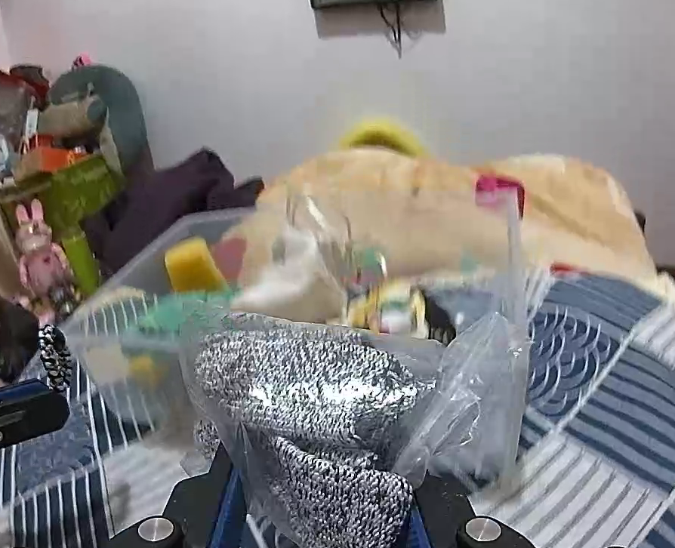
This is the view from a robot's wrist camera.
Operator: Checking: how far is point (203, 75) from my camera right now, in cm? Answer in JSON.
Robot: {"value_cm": 156.0}
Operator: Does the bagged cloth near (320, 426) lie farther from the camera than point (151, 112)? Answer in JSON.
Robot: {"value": false}
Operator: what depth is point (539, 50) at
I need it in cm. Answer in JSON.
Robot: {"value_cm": 125.4}
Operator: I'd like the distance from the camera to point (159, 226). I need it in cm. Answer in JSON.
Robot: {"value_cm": 73.7}
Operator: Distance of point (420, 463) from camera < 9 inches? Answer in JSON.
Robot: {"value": true}
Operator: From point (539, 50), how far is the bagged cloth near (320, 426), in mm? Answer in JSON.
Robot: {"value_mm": 1514}
